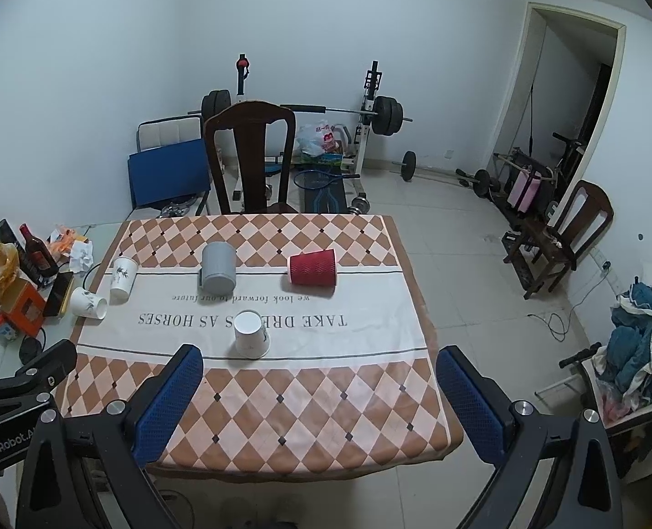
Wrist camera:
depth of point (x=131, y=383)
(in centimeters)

42.4

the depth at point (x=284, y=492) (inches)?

31.5

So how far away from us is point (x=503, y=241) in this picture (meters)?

2.074

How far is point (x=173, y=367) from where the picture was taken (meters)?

0.091

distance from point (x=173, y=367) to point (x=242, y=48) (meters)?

2.321

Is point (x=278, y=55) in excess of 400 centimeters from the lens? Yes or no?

No.

